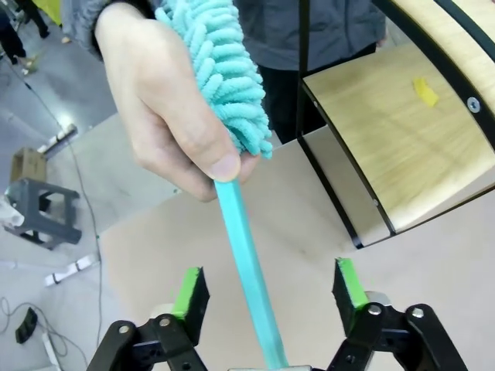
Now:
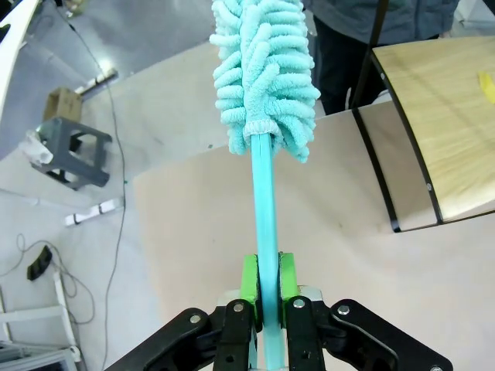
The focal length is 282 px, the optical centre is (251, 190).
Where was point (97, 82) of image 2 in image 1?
[58, 139]
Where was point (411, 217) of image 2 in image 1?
[371, 231]
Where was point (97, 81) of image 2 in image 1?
[58, 138]
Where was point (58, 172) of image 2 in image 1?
[31, 234]
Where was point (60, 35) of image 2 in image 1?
[18, 94]
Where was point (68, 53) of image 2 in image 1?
[27, 112]
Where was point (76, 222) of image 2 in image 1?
[56, 282]
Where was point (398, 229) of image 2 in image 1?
[361, 245]
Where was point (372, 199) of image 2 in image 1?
[330, 221]
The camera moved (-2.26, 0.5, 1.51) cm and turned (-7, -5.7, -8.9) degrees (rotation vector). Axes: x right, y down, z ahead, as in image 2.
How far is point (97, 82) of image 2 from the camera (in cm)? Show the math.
In image 1: (58, 139)
Lens distortion: too large to triangulate
Depth by eye ≈ 170.9 cm
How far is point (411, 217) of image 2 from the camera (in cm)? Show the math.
In image 1: (371, 231)
Lens distortion: too large to triangulate
Depth by eye ≈ 37.4 cm
